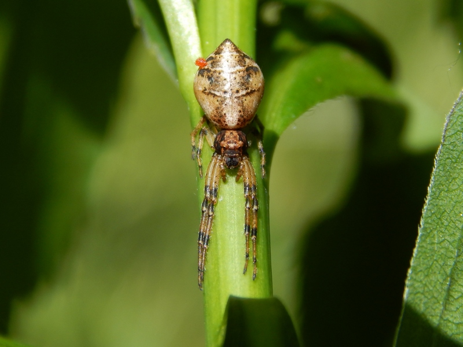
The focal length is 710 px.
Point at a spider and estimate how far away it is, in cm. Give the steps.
Pixel: (227, 137)
Edge pixels: (201, 288), (227, 39)
Size in pixels = √((227 - 201)² + (288 - 39)²) = 250 px
Physical size ≈ 1.2 cm
Distance = focal length · physical size / size in pixels = 710 · 1.2 / 250 = 3.4 cm
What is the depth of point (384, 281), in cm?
4.2
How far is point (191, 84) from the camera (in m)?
0.032
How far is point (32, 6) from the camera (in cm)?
4.3
